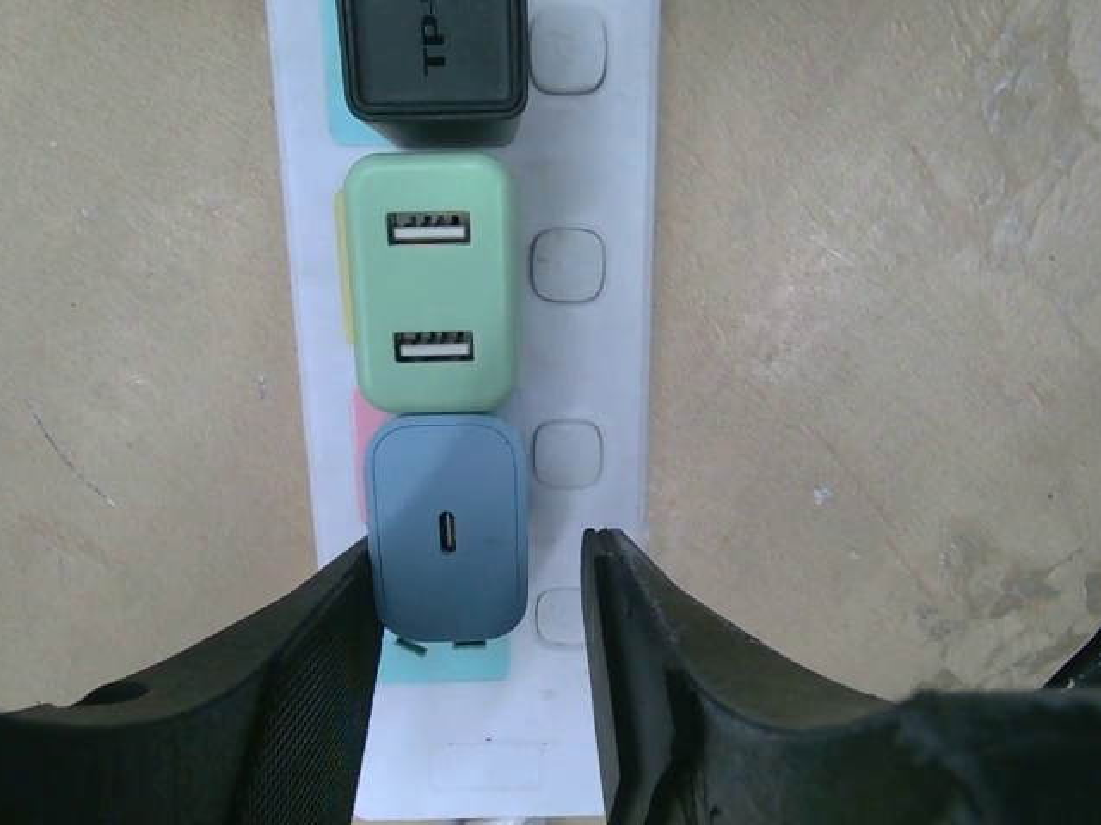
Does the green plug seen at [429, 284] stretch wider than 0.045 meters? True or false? false
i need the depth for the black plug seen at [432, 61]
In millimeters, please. It's 114 millimeters away.
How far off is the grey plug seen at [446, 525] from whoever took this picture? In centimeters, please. 12.6 centimeters, roughly.
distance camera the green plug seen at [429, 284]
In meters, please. Maybe 0.114 meters.
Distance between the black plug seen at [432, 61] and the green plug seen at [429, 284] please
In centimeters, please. I'd say 3.5 centimeters.
